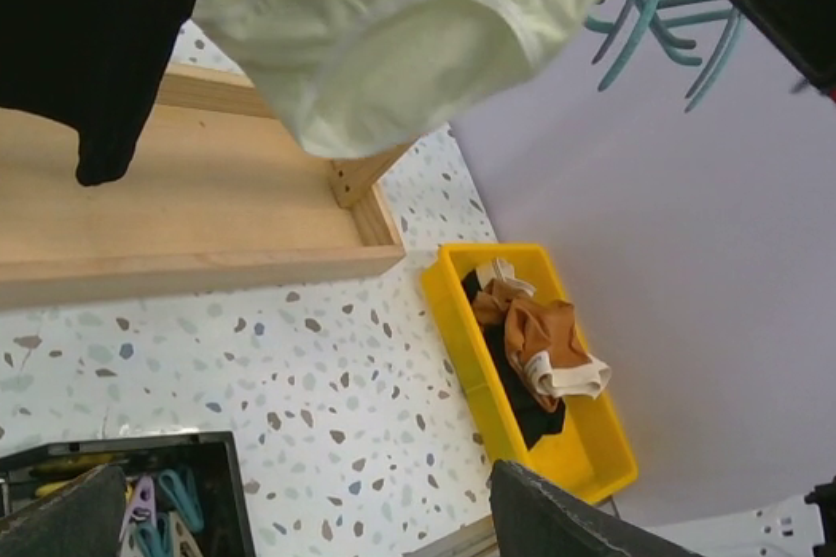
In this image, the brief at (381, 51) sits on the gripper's right.
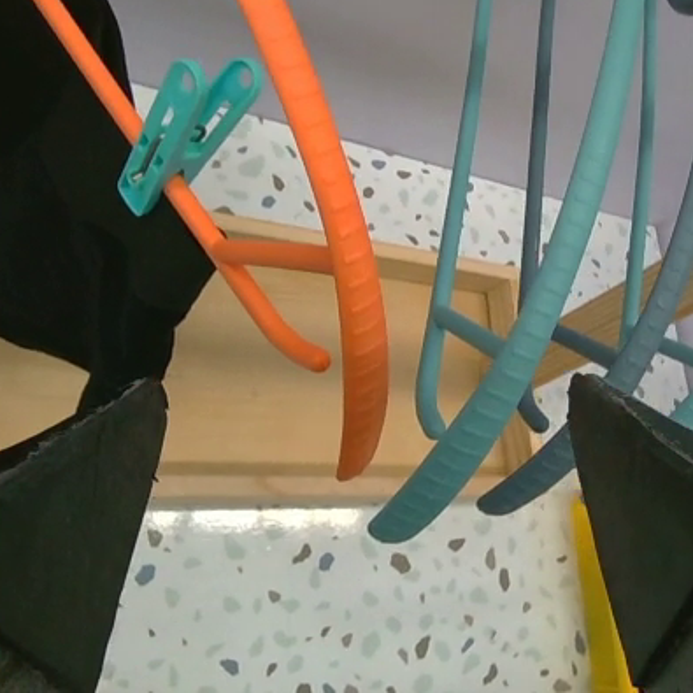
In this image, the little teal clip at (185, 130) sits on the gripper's left.
